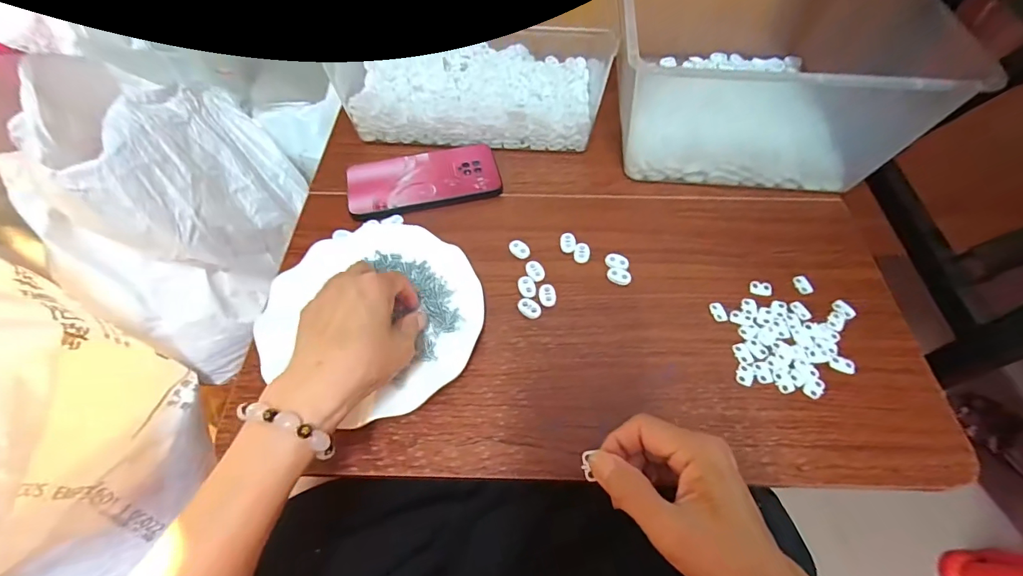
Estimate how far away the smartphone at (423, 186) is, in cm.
48.3
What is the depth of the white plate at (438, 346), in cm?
38.7
